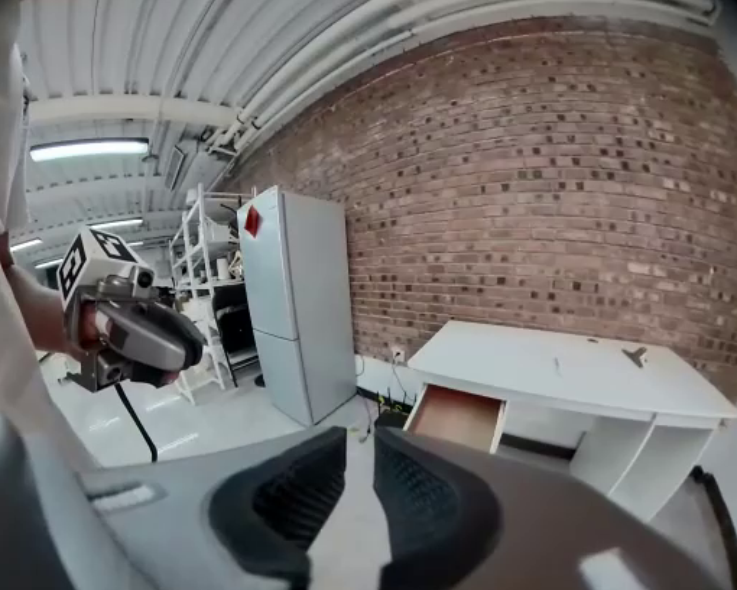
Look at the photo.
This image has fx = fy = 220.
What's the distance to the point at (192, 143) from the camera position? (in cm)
205.3
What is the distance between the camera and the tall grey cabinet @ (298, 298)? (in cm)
122.0
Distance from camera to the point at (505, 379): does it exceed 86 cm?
No.
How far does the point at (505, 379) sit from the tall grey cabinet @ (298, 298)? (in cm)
106.9
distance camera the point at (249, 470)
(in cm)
5.4
